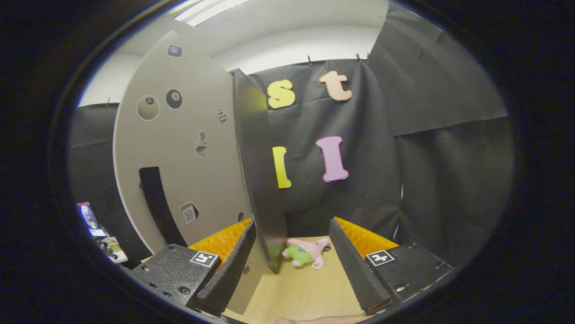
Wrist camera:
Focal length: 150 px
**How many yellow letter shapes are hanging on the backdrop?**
Two

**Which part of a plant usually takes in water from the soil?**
The roots

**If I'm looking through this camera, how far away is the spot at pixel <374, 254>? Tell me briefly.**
That's 6.7 cm.

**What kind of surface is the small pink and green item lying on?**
A light wooden surface

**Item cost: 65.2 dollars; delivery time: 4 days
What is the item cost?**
65.2 dollars

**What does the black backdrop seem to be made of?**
It seems to be made of fabric.

